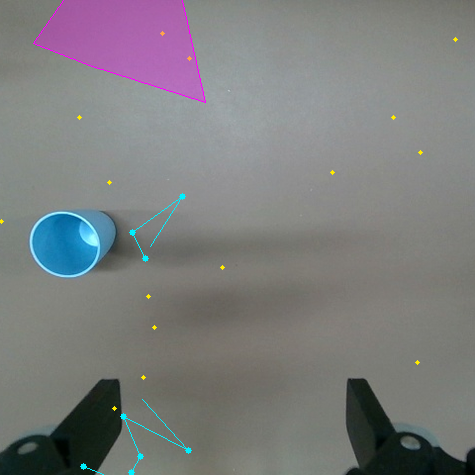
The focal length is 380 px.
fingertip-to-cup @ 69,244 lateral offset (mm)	left by 241
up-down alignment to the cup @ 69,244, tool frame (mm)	up by 28
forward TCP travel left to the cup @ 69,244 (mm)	344
